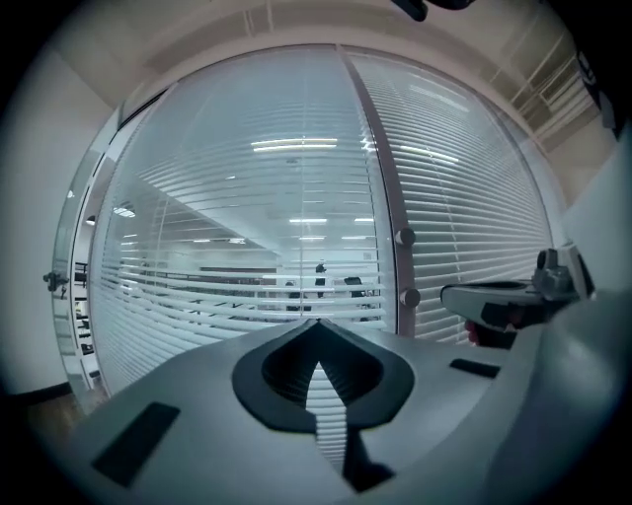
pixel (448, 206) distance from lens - 27.0 centimeters.
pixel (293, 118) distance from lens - 30.4 centimeters.
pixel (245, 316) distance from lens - 23.8 centimeters.
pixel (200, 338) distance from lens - 22.1 centimeters.
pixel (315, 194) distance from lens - 27.6 centimeters.
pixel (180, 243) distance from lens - 26.1 centimeters.
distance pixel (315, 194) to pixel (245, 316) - 26.0 centimeters.
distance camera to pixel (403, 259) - 22.8 centimeters.
